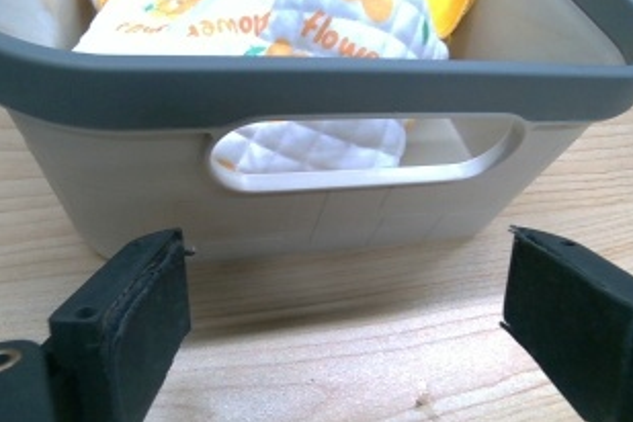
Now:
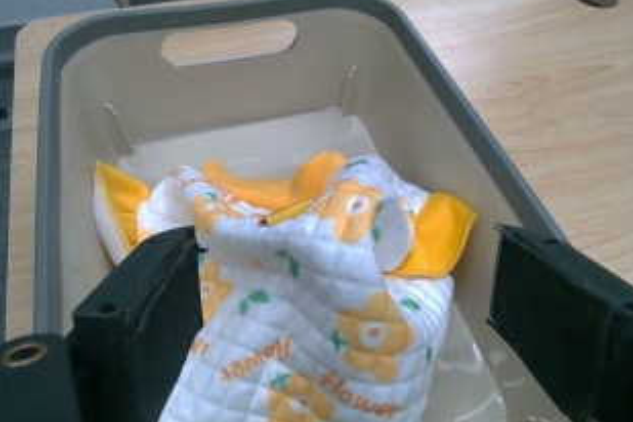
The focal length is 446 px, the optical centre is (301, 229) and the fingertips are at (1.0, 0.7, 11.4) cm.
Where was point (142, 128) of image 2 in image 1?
out of view
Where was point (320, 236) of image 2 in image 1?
out of view
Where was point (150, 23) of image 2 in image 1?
out of view
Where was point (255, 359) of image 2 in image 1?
[228, 25]
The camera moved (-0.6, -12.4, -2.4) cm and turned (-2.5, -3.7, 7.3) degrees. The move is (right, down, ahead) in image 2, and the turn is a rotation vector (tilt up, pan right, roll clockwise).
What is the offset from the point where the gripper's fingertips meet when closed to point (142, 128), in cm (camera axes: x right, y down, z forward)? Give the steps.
Match in image 1: out of view, so can't triangulate
Depth by eye: about 29.5 cm
Right of the camera = (x - centre x) * depth / focal length = (142 - 301) * 29.5 / 446 = -10.5 cm
Down from the camera = (y - centre y) * depth / focal length = (128 - 229) * 29.5 / 446 = -6.7 cm
Offset = (right, down, depth) - fingertips = (-10.5, -6.7, 29.5) - (1.0, 0.7, 11.4) = (-11.5, -7.4, 18.1) cm
If I closed now, would that point be between the fingertips? no
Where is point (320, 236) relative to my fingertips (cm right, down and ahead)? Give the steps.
Match in image 1: out of view, so can't triangulate
Depth by eye: about 15.4 cm
Right of the camera = (x - centre x) * depth / focal length = (320 - 301) * 15.4 / 446 = 0.7 cm
Down from the camera = (y - centre y) * depth / focal length = (236 - 229) * 15.4 / 446 = 0.2 cm
Offset = (right, down, depth) - fingertips = (0.7, 0.2, 15.4) - (1.0, 0.7, 11.4) = (-0.3, -0.5, 4.0) cm
If I closed now, would that point be between the fingertips? no
